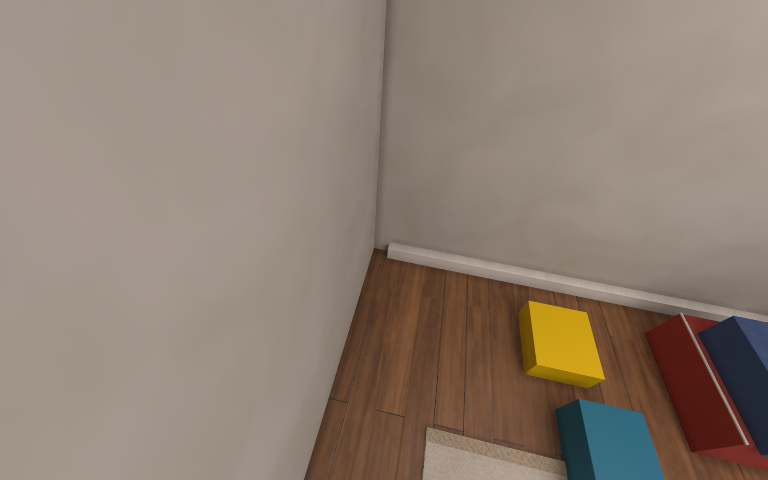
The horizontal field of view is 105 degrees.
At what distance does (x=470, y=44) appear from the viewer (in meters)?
1.020

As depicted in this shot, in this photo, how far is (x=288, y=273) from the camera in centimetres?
60.4

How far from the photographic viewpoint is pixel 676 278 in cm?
160.2

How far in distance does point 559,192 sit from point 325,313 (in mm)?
1166

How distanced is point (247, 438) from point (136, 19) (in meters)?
0.642

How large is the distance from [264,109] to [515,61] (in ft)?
3.216

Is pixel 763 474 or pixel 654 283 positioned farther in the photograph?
pixel 654 283

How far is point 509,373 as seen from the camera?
1.464 m

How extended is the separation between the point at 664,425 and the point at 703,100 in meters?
1.374

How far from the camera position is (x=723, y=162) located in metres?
1.130

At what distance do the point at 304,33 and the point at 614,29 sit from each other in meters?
0.996

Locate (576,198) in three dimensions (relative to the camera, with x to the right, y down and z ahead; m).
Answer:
(0.888, -0.191, 1.371)

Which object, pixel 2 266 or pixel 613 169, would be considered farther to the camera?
pixel 613 169

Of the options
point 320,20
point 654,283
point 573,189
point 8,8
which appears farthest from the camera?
point 654,283

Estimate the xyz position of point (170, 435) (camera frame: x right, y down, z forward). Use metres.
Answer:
(-0.250, 0.228, 0.347)

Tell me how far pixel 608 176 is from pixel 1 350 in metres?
1.641

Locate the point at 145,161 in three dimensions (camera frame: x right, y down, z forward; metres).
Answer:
(-0.201, -0.066, 0.251)

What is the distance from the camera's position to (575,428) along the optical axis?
1203 mm

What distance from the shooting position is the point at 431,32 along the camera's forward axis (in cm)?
101.7

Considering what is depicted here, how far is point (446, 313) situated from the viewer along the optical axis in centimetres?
165.9

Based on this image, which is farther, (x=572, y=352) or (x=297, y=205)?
(x=572, y=352)

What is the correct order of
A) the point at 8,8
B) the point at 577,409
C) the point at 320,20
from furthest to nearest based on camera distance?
the point at 577,409, the point at 320,20, the point at 8,8

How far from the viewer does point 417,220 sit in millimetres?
1680
